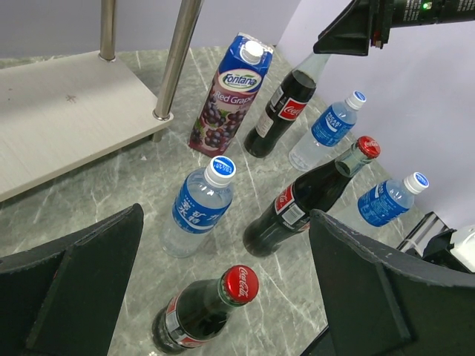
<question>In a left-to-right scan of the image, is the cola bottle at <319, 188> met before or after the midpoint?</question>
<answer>after</answer>
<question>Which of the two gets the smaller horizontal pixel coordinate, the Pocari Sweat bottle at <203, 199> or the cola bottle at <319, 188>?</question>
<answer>the Pocari Sweat bottle</answer>
